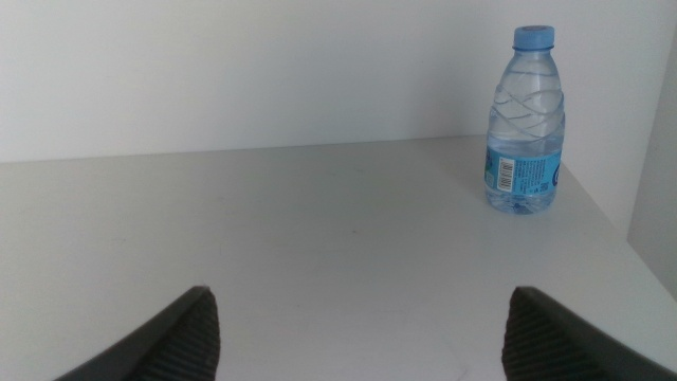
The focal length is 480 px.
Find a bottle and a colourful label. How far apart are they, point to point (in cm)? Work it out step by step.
Bottle: at (525, 133), depth ≈ 40.7 cm
Colourful label: at (518, 175), depth ≈ 41.9 cm
Gap in the image plane ≈ 3.5 cm
Depth gap = 41.9 - 40.7 = 1.2 cm
Straight-line distance = √(gap in the image plane² + depth gap²) = √(3.5² + 1.2²) = 3.7 cm
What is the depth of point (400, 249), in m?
0.420
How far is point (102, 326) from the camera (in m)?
0.362
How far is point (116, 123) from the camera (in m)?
0.644
